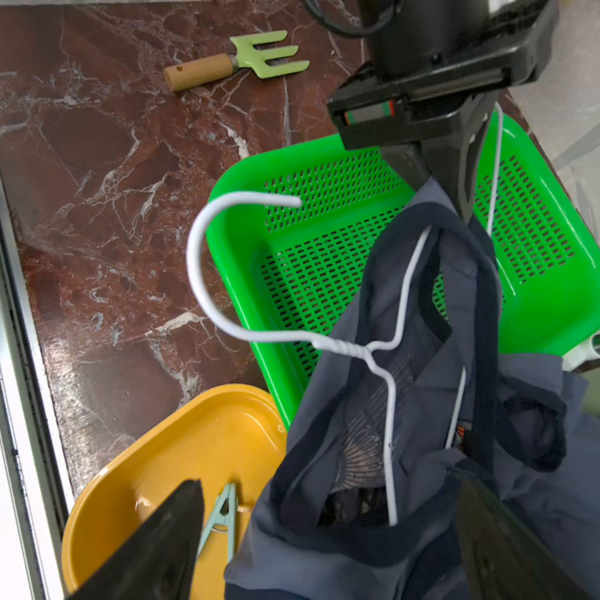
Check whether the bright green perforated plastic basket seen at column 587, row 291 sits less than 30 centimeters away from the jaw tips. Nope.
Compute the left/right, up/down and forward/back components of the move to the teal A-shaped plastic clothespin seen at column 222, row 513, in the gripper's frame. Left by 9.1 centimeters, down by 19.0 centimeters and forward by 11.8 centimeters.
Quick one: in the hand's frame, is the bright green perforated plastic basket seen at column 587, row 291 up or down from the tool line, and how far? Down by 6.3 centimeters.
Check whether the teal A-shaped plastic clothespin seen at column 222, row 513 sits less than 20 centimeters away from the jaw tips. Nope.
